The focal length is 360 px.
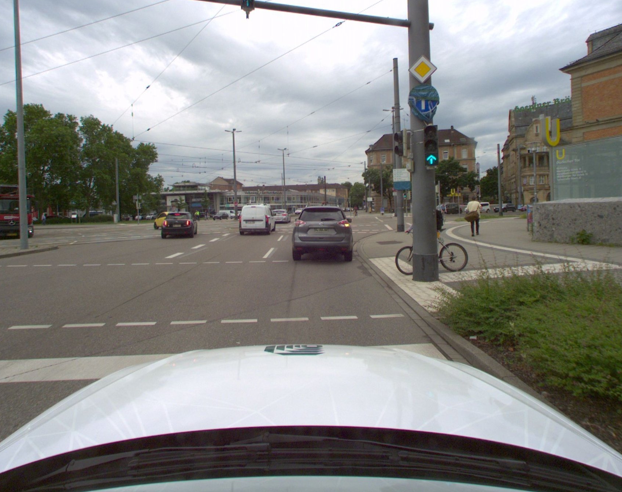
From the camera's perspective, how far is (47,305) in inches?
222

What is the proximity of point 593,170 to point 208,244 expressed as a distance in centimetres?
1902

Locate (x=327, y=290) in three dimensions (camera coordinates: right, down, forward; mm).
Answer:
(280, 830, 7043)

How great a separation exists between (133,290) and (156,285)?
637 millimetres

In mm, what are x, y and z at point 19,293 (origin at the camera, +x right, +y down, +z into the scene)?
(-5603, 905, 6568)

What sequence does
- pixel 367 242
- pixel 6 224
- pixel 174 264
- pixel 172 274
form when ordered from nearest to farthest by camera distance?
1. pixel 172 274
2. pixel 174 264
3. pixel 367 242
4. pixel 6 224

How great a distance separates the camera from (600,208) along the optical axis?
1126cm

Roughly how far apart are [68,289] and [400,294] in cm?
642

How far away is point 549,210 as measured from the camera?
1257 cm

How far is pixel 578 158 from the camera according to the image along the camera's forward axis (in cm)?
1857

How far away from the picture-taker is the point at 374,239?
684 inches

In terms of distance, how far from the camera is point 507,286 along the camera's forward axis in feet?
15.3

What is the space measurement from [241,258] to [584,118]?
27.4m

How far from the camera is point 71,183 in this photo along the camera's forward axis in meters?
59.0

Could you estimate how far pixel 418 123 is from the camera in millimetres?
7350

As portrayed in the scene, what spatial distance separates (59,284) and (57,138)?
57600 mm

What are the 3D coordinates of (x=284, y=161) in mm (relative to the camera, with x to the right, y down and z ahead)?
(-6143, -18071, 74714)

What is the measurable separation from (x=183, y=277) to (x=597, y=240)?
1214cm

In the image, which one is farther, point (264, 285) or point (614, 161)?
point (614, 161)

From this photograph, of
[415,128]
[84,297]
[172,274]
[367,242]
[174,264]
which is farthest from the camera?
[367,242]

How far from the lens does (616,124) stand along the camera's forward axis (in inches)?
955

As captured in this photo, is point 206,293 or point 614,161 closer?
point 206,293

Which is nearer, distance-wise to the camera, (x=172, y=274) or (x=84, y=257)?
(x=172, y=274)
